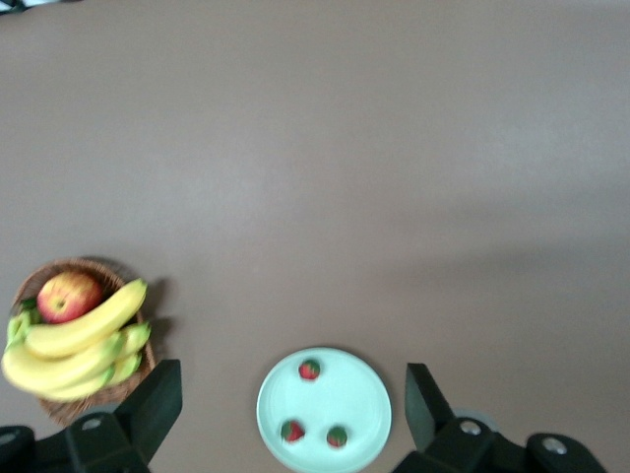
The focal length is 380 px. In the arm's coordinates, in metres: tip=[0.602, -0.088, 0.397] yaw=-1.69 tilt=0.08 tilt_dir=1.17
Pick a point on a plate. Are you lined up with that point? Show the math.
Plate: at (346, 396)
Going straight down, the gripper lands at: (332, 265)
Gap right in the image ~ 0.018 m
Gap up in the image ~ -0.201 m
Image right, in the arm's axes = (cos(yaw), sin(yaw)) = (cos(-1.69), sin(-1.69)) = (-0.119, -0.993)
Image up, in the arm's axes = (-sin(yaw), cos(yaw)) = (0.993, -0.119)
Move = gap right * image right + gap up * image up = 0.018 * (-0.119, -0.993) + (-0.201) * (0.993, -0.119) = (-0.202, 0.006) m
New position = tip + move = (0.602, -0.088) + (-0.202, 0.006) = (0.400, -0.082) m
Length of the move = sqrt((-0.202)**2 + 0.006**2) = 0.202 m
Lined up (within 0.02 m)? 0.202 >= 0.02, so no
